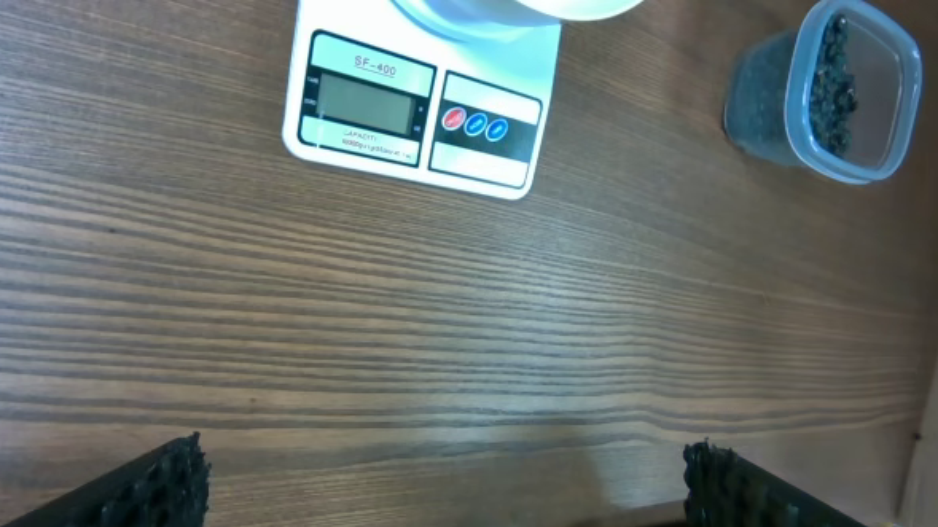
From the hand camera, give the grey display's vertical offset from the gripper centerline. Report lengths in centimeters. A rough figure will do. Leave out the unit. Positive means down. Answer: -4
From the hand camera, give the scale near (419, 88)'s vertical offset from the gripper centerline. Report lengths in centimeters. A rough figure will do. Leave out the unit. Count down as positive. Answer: -5
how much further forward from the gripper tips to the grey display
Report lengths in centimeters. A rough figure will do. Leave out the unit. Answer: 21
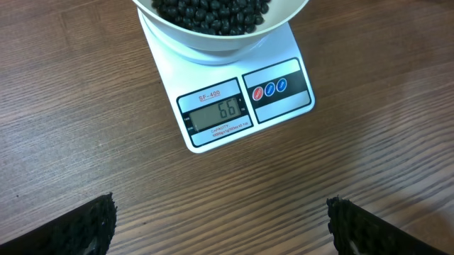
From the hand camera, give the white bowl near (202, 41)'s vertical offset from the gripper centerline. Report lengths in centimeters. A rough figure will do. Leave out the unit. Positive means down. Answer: -5
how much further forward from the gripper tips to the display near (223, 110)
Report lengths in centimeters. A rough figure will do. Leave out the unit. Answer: 15
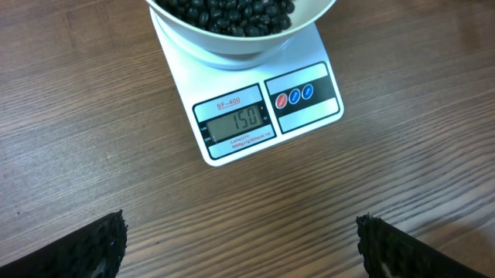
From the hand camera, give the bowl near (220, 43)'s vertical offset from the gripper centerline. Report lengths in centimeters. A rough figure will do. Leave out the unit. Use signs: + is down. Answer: -6
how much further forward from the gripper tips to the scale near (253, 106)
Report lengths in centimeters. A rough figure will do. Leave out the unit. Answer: 16
